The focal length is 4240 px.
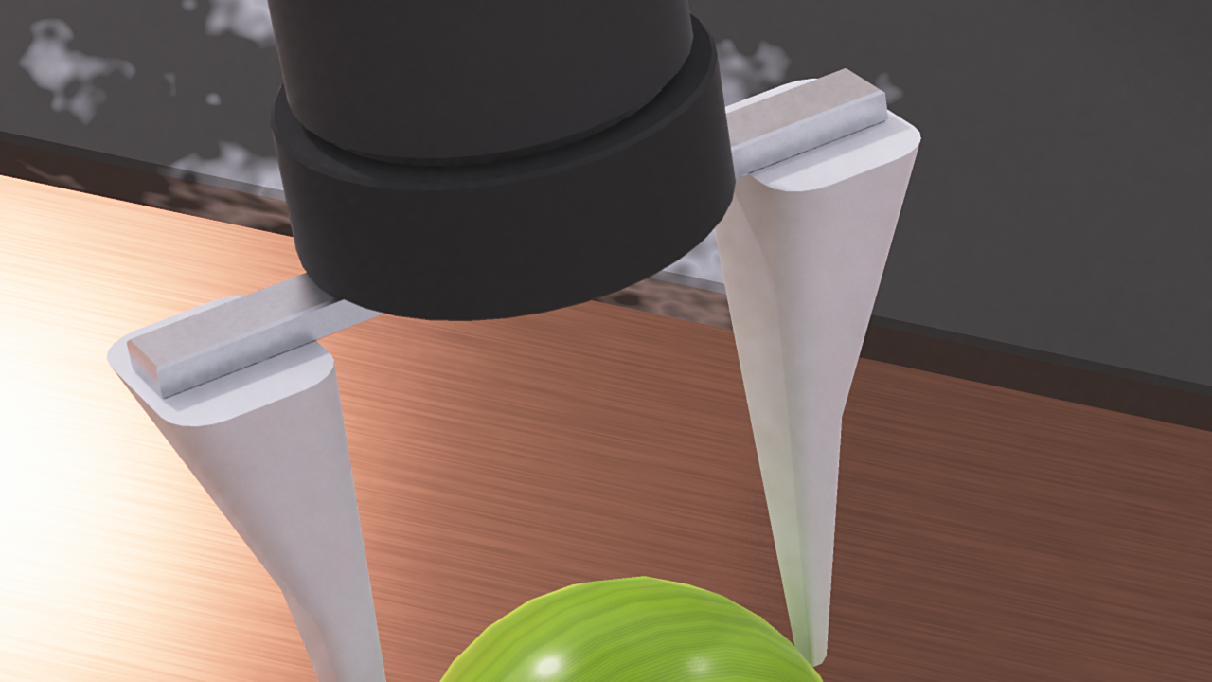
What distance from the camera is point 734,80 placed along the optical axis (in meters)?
1.125

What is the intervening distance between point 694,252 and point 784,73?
0.186 ft

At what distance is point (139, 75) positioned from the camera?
3.697 feet

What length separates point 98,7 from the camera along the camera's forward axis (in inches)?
44.65

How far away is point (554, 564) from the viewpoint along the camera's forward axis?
1.710m

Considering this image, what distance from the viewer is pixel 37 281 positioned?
1.757m

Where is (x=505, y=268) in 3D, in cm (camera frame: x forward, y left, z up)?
(65.6, 1.6, 1.1)

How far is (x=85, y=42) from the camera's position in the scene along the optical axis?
1130 mm

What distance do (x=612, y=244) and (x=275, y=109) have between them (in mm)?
63

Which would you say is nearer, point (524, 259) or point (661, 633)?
point (524, 259)

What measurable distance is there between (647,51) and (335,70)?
4.8cm

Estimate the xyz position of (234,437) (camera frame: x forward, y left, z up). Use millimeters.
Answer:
(660, 58, -15)

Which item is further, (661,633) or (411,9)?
(661,633)

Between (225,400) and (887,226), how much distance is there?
120mm

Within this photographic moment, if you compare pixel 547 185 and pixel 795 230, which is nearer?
pixel 547 185

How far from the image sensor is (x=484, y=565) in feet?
5.611

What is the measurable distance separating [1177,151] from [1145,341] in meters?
0.055

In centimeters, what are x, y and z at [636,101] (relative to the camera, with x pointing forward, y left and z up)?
(65.6, -0.5, 3.7)

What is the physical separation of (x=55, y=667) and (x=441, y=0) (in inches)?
43.02

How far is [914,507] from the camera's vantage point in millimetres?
1718

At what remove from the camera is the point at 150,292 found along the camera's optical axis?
1755 millimetres
